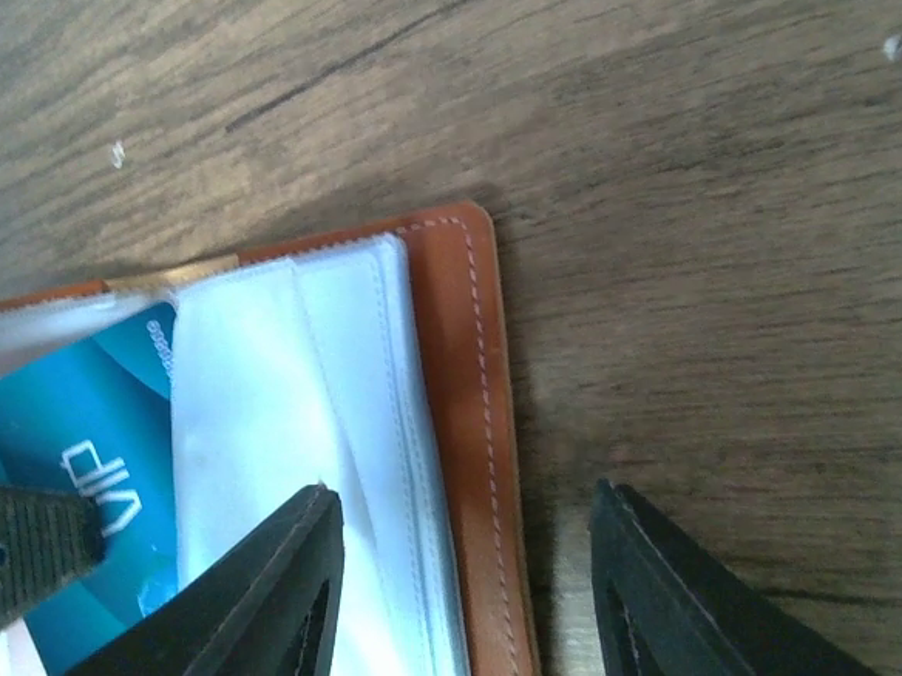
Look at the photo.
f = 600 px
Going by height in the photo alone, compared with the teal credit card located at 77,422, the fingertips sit lower.
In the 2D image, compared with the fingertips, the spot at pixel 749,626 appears lower.
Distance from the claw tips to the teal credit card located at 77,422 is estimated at 89 mm.
